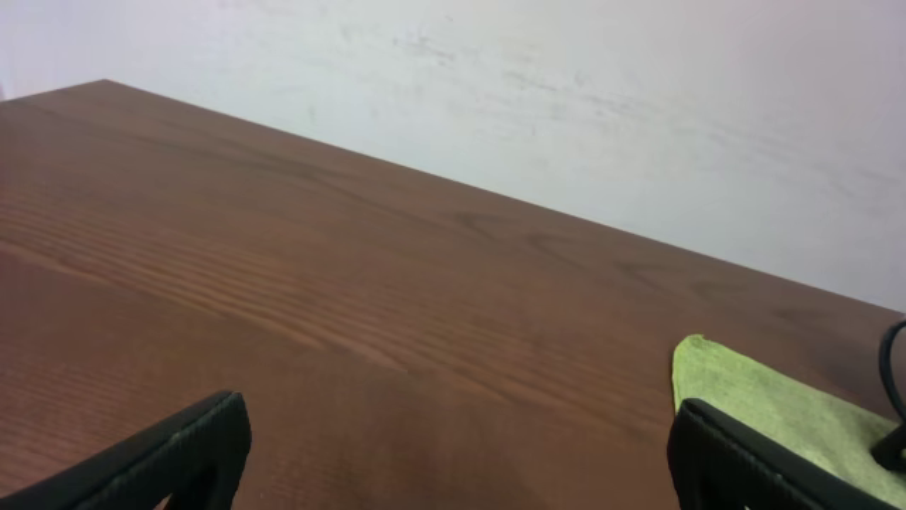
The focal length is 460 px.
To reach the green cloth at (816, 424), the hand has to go right.
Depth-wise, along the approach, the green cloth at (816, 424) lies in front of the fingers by 212 mm.
